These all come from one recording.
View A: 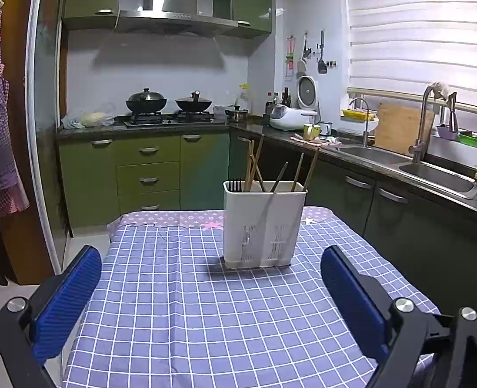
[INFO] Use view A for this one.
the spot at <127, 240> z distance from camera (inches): 22.0
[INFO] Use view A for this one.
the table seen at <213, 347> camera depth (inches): 12.8
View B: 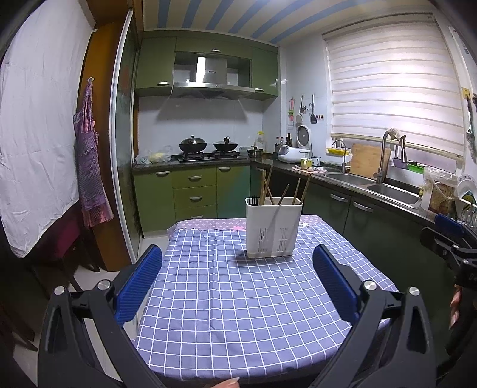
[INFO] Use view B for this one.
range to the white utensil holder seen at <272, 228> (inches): 18.1
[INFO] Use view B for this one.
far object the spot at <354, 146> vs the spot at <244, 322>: spot at <354, 146>
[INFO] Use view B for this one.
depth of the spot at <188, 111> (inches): 83.7
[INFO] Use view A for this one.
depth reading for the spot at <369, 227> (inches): 41.0
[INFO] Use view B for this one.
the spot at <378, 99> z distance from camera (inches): 41.6
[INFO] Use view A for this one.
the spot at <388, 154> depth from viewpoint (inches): 51.2
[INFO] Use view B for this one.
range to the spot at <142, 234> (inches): 72.8
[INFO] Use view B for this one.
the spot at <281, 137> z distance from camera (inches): 86.8
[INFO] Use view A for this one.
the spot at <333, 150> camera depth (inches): 49.3
